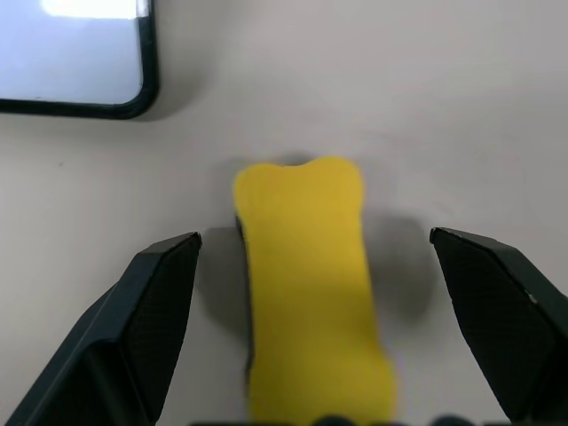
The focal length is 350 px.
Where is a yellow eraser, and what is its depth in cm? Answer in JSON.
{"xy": [322, 364], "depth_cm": 8.4}
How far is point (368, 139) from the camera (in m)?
0.126
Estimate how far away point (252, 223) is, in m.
0.100
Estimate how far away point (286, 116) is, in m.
0.124
